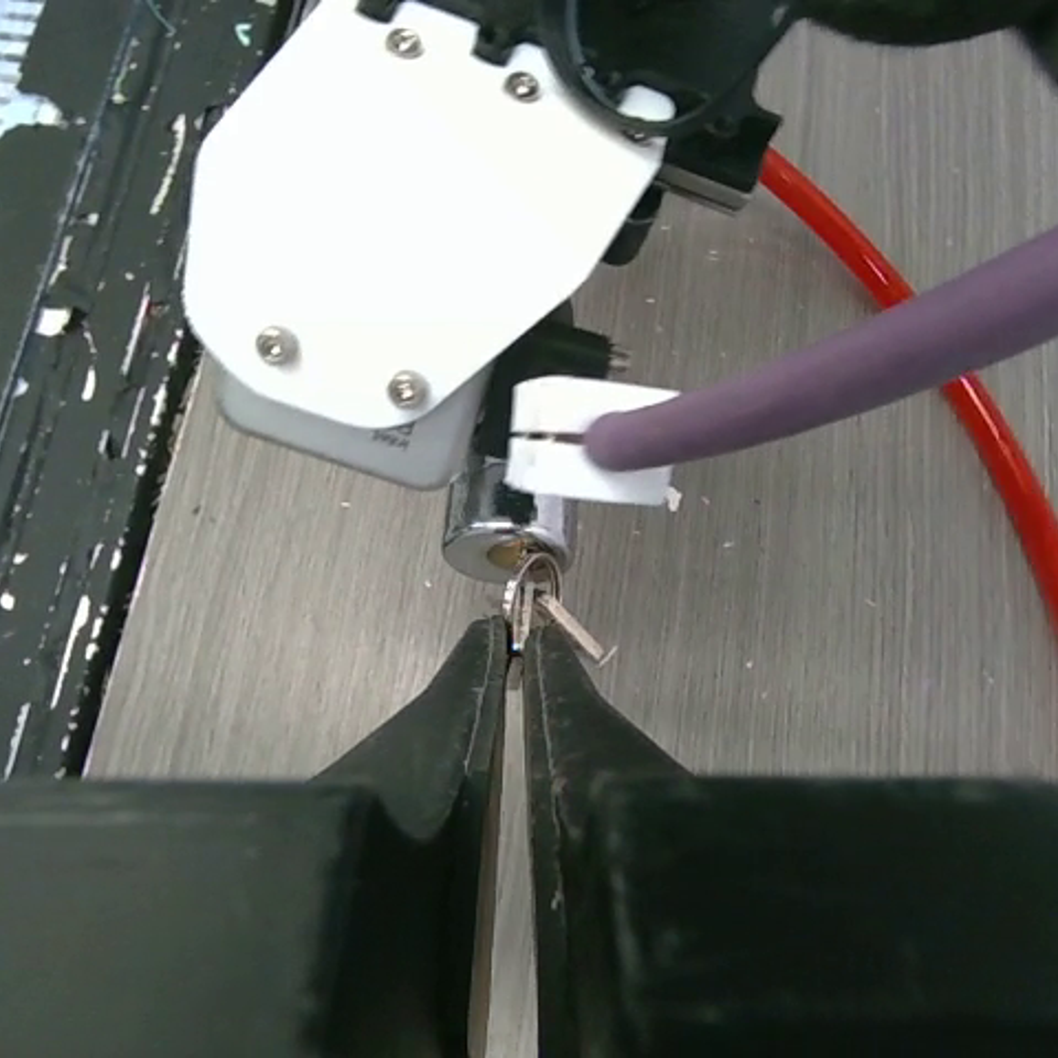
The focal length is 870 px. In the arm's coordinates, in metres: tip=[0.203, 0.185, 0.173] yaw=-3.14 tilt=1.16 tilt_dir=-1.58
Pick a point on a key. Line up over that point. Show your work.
Key: pixel (545, 605)
Going straight down, the gripper lands at: (503, 720)
Offset right in the picture ≈ 0.006 m
Offset up in the picture ≈ 0.008 m
Picture right, in the arm's axes = (cos(yaw), sin(yaw)) = (cos(-3.14), sin(-3.14)) = (-1.000, -0.002)
Picture up, in the arm's axes = (-sin(yaw), cos(yaw)) = (0.002, -1.000)
Move = offset right × picture right + offset up × picture up = 0.006 × (-1.000, -0.002) + 0.008 × (0.002, -1.000) = (-0.006, -0.008) m
Target = tip + move = (0.203, 0.185) + (-0.006, -0.008) = (0.197, 0.177) m
Length of the move = √((-0.006)² + (-0.008)²) = 0.010 m
Lined up to begin with (within 0.02 m)? 0.010 < 0.02, so yes
